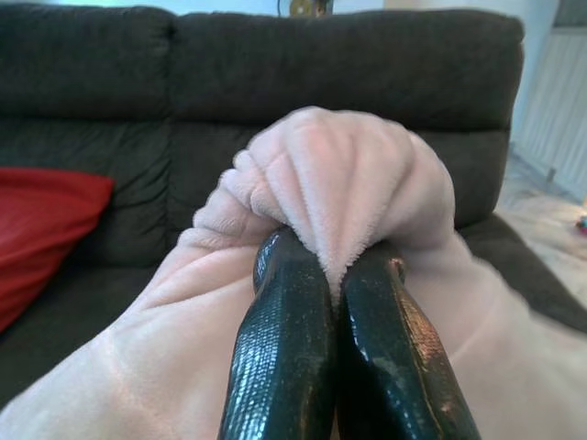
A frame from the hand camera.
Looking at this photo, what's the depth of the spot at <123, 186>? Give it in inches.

31.6 in

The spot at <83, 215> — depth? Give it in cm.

74.7 cm

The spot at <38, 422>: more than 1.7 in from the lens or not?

yes

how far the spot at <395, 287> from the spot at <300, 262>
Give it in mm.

18 mm

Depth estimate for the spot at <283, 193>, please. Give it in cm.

8.9 cm

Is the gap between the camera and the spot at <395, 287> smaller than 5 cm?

no

